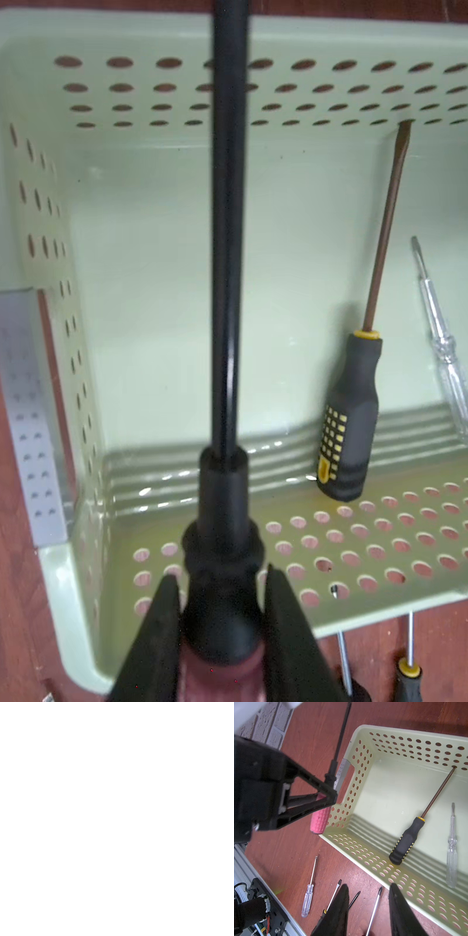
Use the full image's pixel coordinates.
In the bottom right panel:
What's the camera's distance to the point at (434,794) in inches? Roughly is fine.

9

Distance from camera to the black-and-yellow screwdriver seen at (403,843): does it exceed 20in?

No.

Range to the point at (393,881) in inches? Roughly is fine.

7

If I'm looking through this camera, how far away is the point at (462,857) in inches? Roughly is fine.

7

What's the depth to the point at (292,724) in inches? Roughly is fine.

20

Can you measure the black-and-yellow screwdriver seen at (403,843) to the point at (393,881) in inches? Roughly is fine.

3

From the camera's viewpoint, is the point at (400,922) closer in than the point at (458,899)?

Yes.

